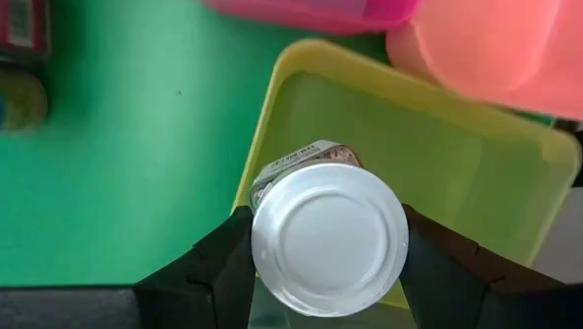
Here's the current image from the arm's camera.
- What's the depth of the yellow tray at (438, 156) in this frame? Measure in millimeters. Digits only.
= 244
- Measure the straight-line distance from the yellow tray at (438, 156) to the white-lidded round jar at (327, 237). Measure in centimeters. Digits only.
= 18.6
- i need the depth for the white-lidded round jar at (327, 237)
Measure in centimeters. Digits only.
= 9.1
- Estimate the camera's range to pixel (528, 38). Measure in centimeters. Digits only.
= 23.0
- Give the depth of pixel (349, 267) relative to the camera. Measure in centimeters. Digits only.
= 9.2
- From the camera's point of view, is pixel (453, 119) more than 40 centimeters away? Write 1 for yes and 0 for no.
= 0
